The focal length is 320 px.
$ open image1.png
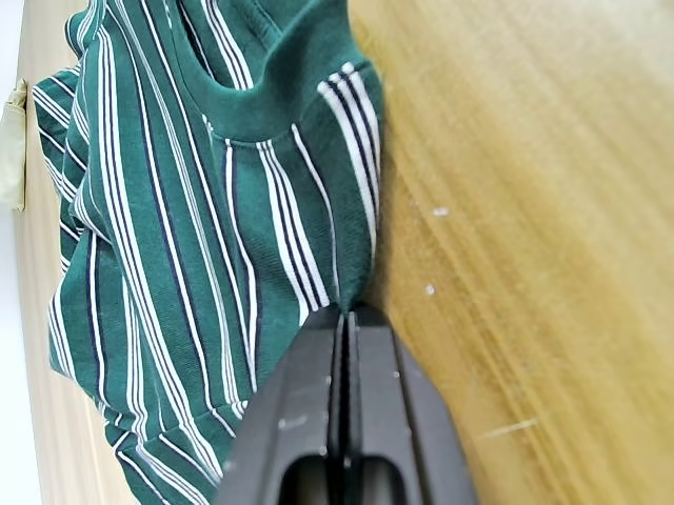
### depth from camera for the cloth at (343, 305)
9.0 centimeters

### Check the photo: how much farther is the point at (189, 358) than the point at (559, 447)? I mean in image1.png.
7.8 centimeters

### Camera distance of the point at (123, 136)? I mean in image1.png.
16.8 centimeters

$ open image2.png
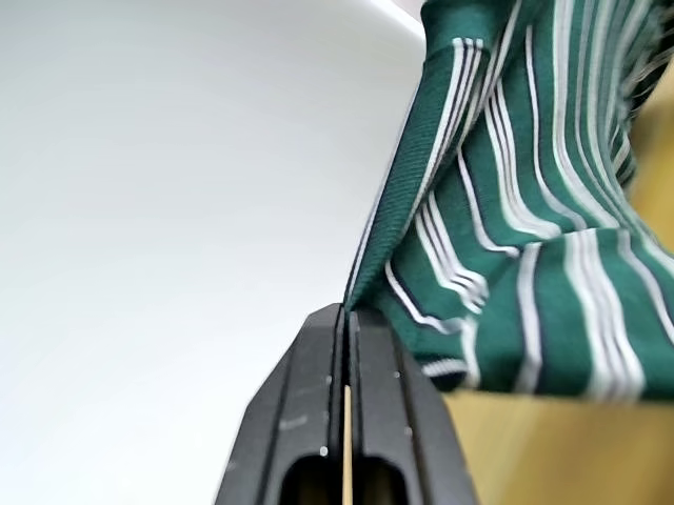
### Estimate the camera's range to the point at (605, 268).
11.8 centimeters

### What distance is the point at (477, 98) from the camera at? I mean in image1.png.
7.5 centimeters

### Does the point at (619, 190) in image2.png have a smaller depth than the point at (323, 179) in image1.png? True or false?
false

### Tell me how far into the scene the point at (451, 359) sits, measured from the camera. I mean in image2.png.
9.2 centimeters

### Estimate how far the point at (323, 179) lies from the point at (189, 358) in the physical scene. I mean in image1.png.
10.8 centimeters

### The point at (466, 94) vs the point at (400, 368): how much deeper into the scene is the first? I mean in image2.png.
2.9 centimeters

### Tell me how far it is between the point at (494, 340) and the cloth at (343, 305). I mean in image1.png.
3.9 centimeters

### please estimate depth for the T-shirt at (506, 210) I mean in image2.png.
12.5 centimeters

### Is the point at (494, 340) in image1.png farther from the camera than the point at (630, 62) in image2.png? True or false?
false

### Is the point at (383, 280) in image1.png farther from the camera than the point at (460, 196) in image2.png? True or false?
false

